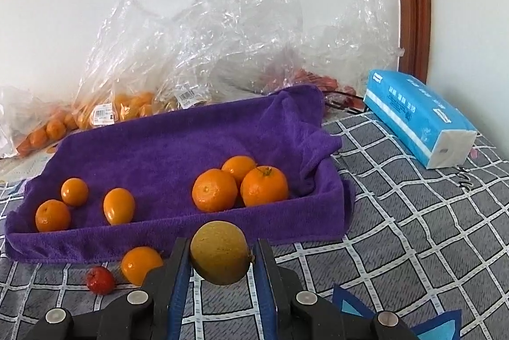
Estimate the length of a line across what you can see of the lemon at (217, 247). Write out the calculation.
Real span ≈ 2.8 cm
Endpoints: (209, 222), (230, 284)
Span in pixels = sqrt((230 - 209)^2 + (284 - 222)^2) = 65 px
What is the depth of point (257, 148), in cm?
32.5
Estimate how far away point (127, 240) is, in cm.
21.1
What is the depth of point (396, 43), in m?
0.466
